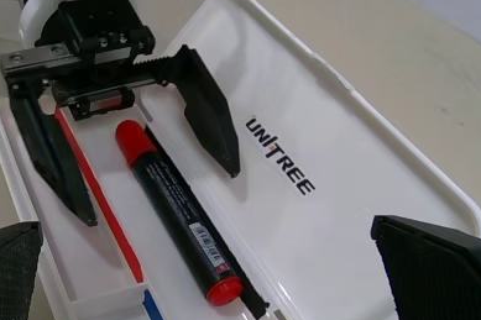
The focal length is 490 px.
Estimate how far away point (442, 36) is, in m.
0.597
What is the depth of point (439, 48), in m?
0.562
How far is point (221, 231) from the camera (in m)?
0.247
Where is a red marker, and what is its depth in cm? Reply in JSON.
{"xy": [219, 283], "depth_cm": 21.9}
